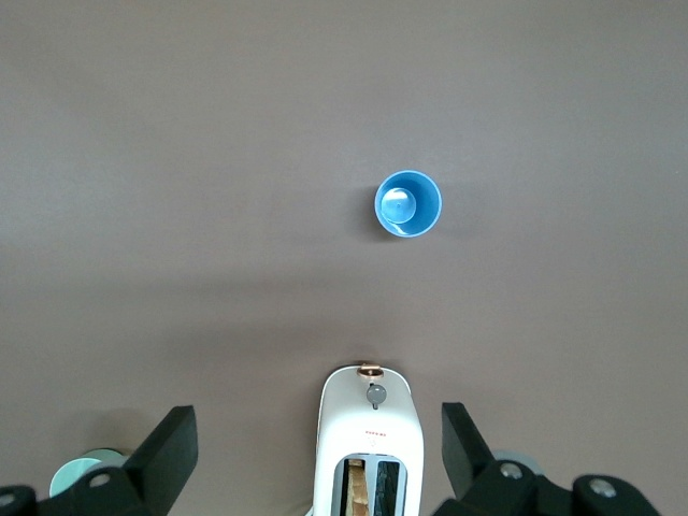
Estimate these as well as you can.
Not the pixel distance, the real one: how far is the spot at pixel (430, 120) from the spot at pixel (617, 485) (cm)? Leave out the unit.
58.1
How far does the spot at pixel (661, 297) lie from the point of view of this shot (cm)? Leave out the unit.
63.6
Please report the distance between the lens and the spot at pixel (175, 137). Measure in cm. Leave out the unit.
61.6
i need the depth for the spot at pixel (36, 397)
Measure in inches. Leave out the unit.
26.1
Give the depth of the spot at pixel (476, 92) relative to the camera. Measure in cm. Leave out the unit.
60.7
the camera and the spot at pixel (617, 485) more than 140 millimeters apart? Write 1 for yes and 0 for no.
0
